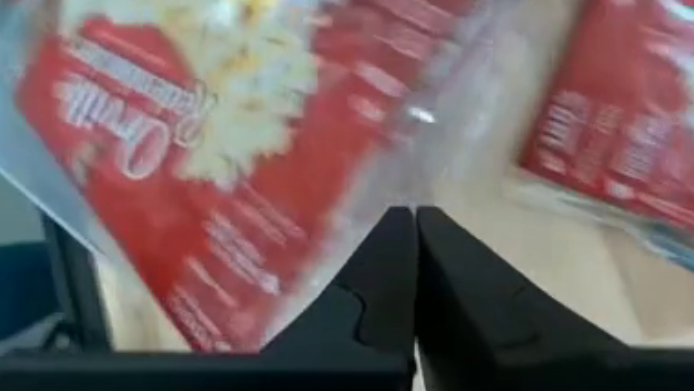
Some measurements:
[request] How far must I push the gripper forward so the fingertips line up with the popcorn bag at 183,99? Roughly is fine.
[reply] 8 cm
[request] Operator question: is the popcorn bag at 183,99 to the gripper's left in this view?
[reply] yes
